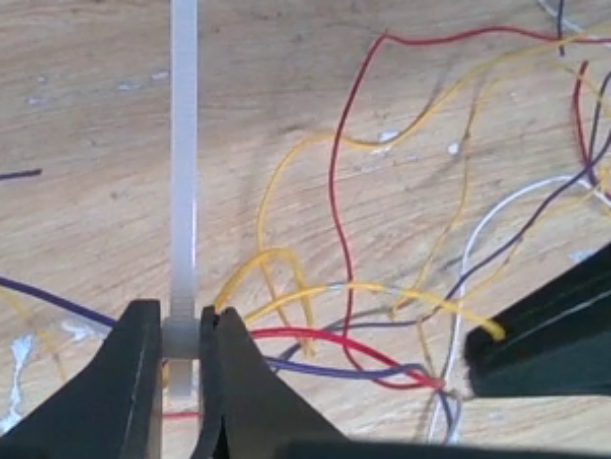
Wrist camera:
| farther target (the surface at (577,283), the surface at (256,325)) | surface at (256,325) |
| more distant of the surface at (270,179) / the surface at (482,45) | surface at (482,45) |
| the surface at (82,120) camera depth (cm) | 31.1 |
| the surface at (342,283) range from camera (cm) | 34.9 |
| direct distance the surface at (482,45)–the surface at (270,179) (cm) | 13.0 |
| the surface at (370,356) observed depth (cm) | 35.1 |
